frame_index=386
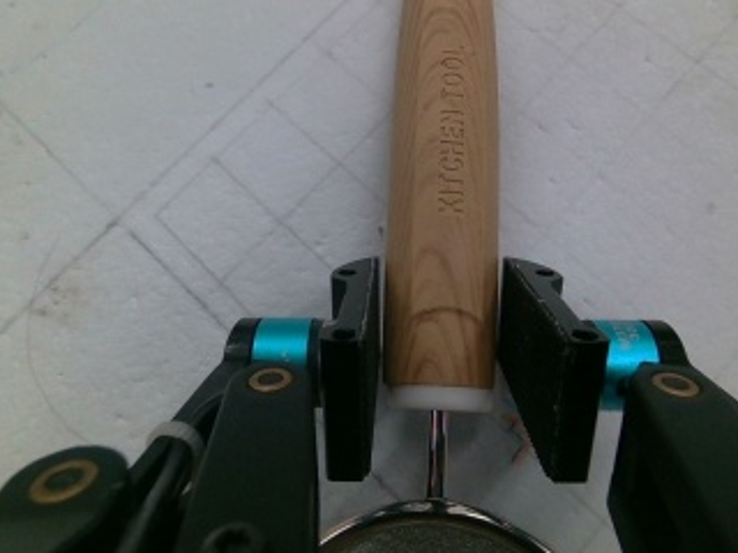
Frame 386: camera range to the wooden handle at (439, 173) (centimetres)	9
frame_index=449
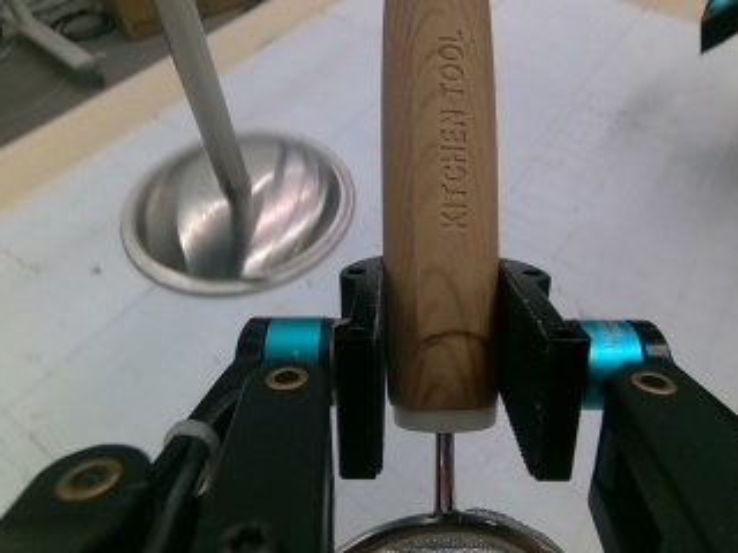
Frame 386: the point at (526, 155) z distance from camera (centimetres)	12
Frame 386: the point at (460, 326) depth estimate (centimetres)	8
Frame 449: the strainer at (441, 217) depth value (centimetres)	9
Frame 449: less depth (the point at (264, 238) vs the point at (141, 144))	point at (264, 238)
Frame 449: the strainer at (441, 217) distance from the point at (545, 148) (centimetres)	31
